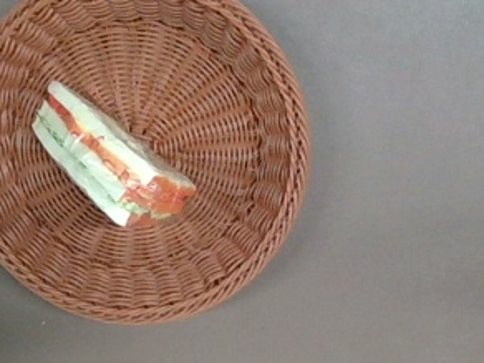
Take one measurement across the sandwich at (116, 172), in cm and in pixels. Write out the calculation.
Actual size ≈ 14.6 cm
Endpoints: (37, 111), (171, 216)
Apparent size = √((171 − 37)² + (216 − 111)²) = 170 px
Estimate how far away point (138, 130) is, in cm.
56.0
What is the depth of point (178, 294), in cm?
57.9
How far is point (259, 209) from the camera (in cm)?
56.8
